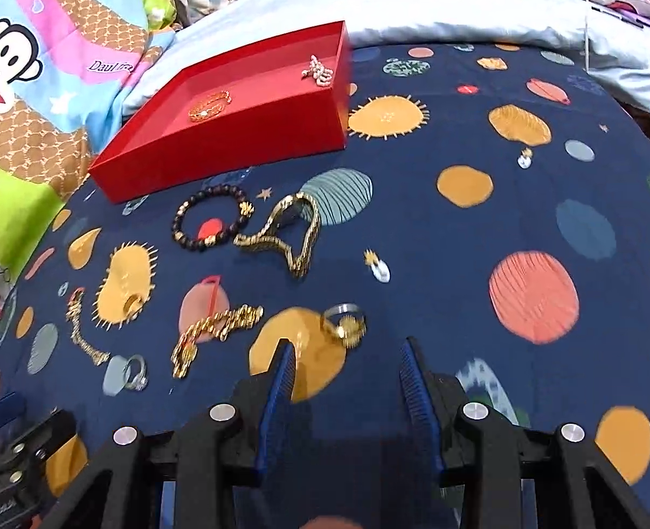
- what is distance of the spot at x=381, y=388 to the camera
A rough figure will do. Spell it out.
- Thirteen centimetres
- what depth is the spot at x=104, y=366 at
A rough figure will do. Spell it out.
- Seventeen centimetres
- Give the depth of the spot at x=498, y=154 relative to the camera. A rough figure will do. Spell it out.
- Nineteen centimetres
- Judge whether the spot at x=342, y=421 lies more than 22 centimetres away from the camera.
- No
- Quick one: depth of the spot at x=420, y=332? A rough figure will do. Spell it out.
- Fourteen centimetres
